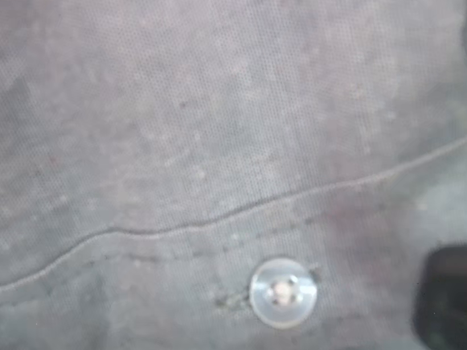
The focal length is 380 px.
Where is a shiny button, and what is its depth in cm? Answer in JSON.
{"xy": [282, 283], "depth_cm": 7.2}
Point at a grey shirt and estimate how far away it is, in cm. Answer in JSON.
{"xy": [58, 81], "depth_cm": 6.9}
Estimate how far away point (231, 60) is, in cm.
6.8
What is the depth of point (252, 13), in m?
0.067
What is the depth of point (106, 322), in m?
0.075
